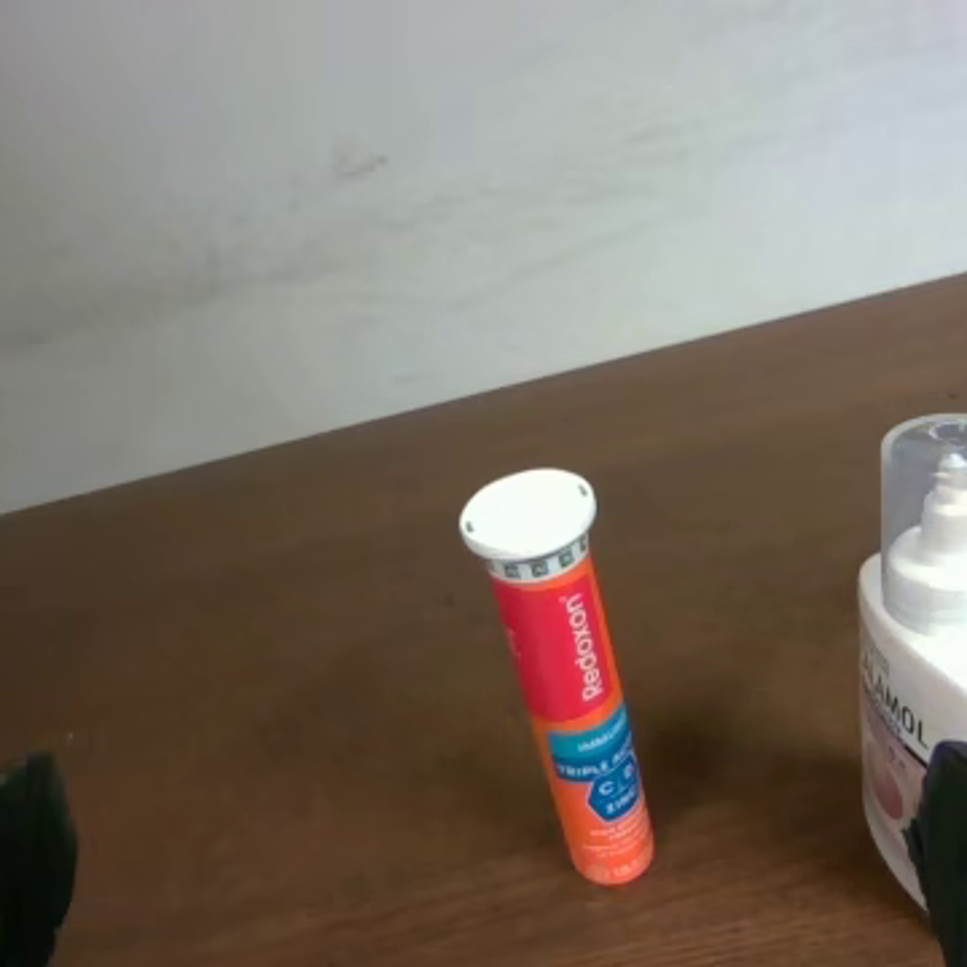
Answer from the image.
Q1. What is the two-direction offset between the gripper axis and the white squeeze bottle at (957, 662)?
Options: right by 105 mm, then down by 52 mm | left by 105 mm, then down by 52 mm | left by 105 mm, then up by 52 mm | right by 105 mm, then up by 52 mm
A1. right by 105 mm, then down by 52 mm

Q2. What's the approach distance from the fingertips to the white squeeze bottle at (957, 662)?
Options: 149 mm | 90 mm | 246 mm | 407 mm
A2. 90 mm

